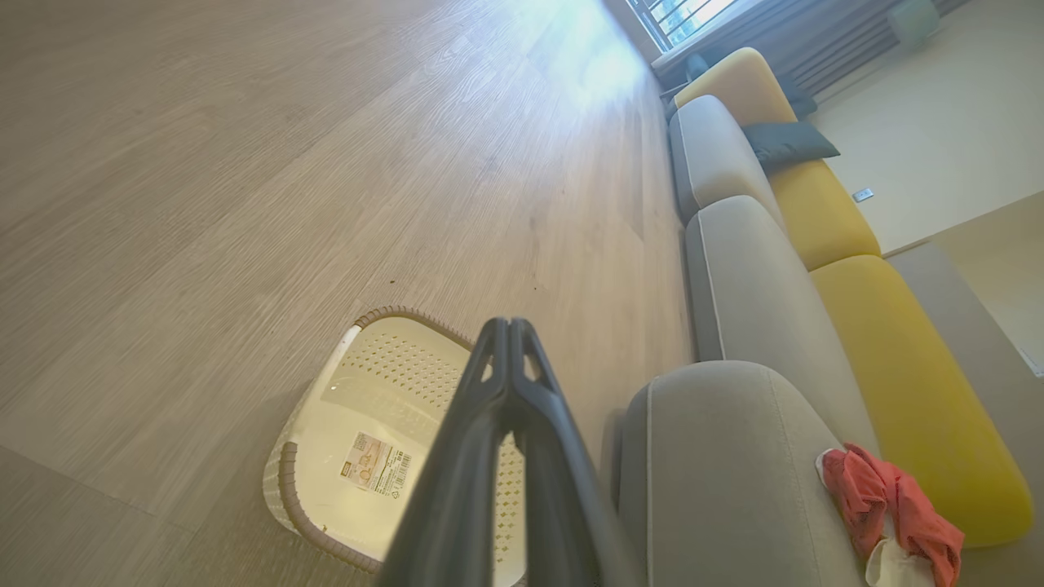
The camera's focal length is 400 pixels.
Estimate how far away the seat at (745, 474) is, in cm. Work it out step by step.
Physical span ≈ 31.7 cm
Edges: (618, 474), (816, 474)
Apparent span = 816 − 618 = 198 px
Depth = focal length × physical span ÷ apparent span = 400 × 31.7 ÷ 198 = 64.0 cm
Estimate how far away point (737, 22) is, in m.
3.115
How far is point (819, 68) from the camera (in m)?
3.220
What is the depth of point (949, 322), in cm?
170.5
